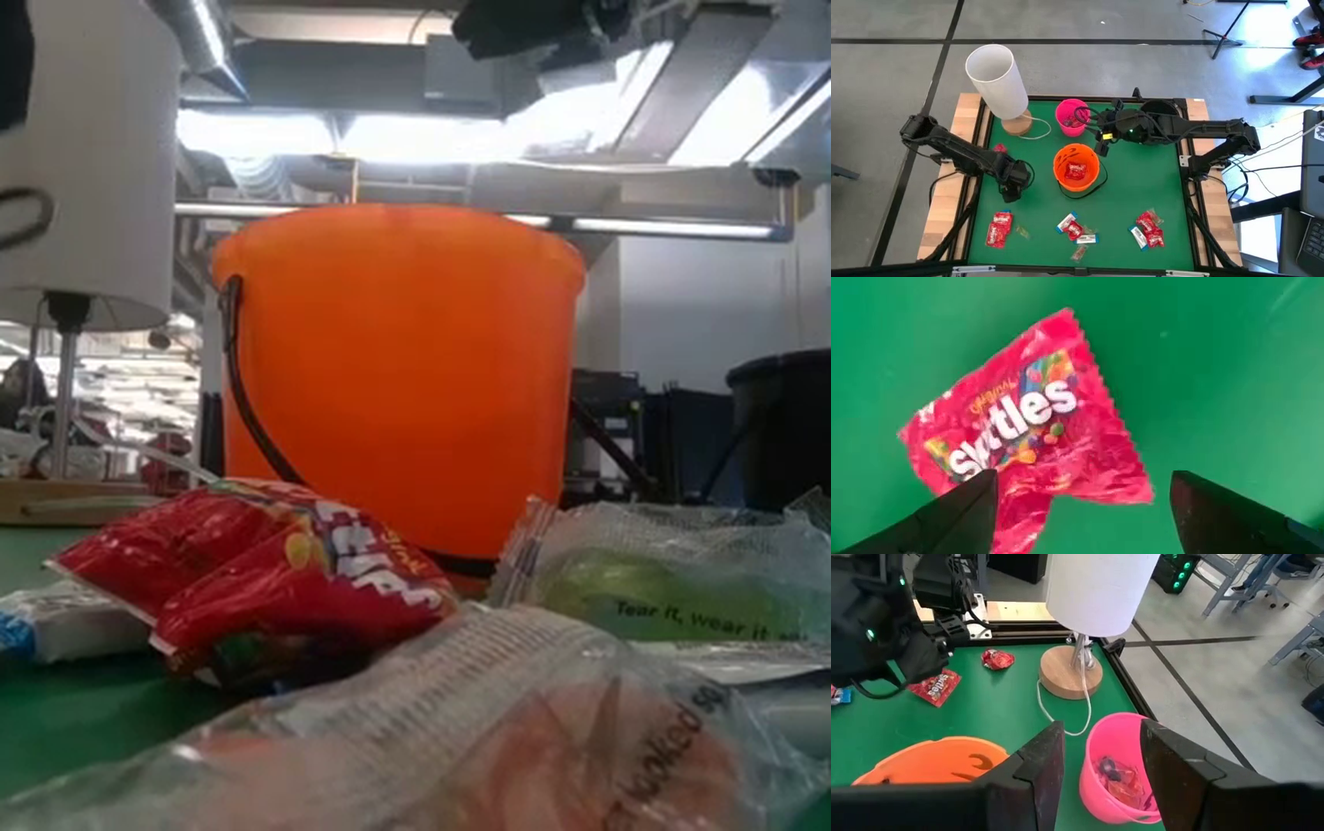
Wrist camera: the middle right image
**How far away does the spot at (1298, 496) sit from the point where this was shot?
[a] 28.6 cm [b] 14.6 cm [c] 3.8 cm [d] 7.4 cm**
[b]

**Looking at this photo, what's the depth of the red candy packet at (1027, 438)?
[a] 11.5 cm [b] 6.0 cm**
[a]

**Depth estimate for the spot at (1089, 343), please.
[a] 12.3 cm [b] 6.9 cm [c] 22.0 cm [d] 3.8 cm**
[a]

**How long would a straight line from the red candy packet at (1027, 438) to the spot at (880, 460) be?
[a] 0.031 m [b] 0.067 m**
[b]

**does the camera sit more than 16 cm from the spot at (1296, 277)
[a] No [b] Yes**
[a]

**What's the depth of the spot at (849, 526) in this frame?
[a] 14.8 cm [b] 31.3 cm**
[a]

